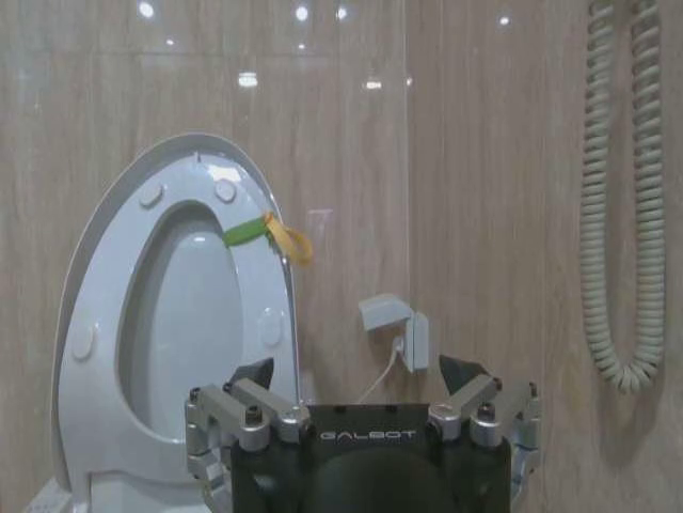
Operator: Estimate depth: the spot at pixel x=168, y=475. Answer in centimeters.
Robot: Approx. 52.0 cm
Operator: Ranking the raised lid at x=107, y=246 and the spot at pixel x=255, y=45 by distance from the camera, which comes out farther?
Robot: The spot at pixel x=255, y=45
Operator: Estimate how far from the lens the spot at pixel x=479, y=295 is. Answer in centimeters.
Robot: Approx. 52.7 cm
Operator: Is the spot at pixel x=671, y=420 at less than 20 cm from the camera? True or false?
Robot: False
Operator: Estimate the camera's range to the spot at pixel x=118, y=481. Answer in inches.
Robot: Approx. 20.7 in
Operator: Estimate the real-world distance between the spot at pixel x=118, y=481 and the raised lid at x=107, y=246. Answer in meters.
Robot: Approx. 0.289 m
